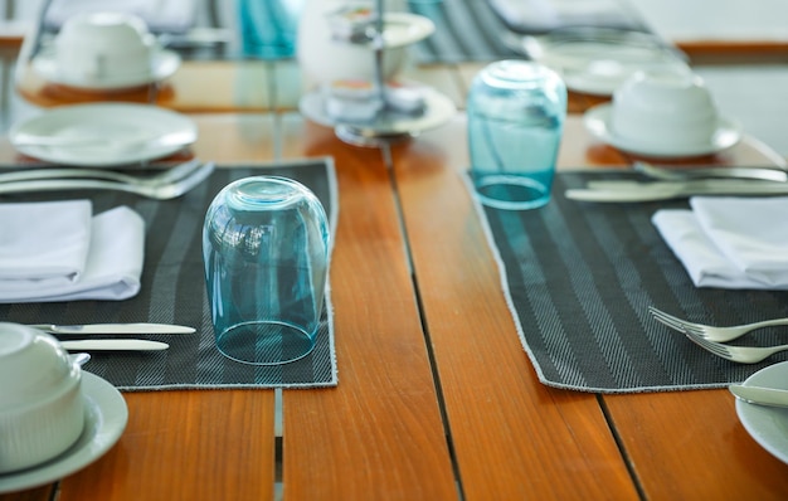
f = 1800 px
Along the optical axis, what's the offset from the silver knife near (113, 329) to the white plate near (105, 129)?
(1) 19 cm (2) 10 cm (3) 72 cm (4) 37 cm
(4)

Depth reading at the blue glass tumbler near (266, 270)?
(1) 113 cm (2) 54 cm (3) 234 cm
(1)

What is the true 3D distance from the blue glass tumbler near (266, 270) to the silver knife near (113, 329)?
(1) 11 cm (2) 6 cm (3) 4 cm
(1)

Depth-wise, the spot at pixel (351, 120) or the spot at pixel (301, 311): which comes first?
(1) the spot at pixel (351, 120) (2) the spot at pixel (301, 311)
(2)

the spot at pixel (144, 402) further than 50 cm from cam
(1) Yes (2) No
(1)

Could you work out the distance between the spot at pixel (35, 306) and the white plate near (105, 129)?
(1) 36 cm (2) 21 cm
(1)

